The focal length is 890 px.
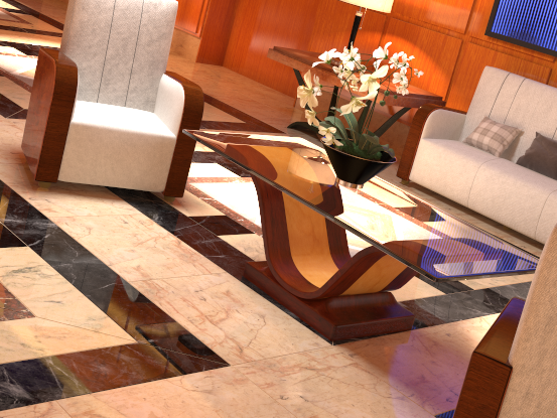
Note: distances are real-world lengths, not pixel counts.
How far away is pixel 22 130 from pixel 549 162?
324cm

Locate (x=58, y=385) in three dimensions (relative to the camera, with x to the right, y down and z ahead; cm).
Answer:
(-64, 51, 272)

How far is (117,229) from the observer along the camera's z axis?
159 inches

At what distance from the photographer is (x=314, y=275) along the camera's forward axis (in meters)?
3.81

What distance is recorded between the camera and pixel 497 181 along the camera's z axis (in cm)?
562

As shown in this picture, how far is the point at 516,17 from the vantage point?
20.5ft

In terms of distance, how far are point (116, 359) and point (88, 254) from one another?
0.84 metres

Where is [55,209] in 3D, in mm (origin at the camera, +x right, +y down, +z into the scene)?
(-996, -5, 4087)

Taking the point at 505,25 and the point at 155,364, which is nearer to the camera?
the point at 155,364

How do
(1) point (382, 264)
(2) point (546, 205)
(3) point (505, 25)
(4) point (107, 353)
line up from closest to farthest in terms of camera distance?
(4) point (107, 353)
(1) point (382, 264)
(2) point (546, 205)
(3) point (505, 25)

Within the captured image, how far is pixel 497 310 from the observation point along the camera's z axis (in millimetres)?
4255

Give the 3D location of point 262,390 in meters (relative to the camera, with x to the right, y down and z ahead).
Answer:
(-0.05, 0.59, 2.99)

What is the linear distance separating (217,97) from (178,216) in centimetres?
331

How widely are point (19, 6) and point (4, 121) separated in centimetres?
489

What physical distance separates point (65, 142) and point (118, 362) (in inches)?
63.1

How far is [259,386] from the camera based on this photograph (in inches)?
118

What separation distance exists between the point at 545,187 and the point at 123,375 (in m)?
3.40

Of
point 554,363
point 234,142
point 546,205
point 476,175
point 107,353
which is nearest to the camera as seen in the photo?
point 554,363

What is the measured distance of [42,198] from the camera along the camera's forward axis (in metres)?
4.17

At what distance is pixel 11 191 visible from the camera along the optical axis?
4154 millimetres

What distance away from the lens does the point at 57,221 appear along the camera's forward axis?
13.0 ft

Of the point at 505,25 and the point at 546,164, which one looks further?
the point at 505,25

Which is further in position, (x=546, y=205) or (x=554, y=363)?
(x=546, y=205)
